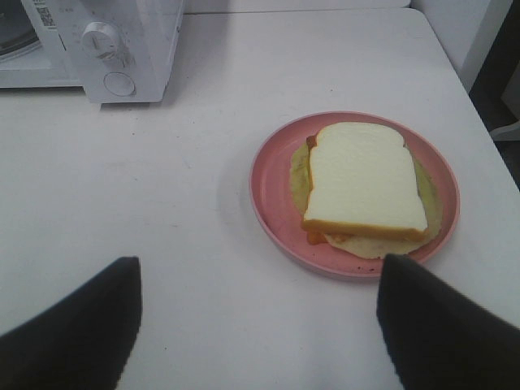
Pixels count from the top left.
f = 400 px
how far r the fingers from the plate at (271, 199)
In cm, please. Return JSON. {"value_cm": 30.5}
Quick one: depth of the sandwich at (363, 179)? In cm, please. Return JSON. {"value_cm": 38.5}
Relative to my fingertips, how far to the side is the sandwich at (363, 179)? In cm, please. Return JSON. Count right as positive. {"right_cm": 10.3}
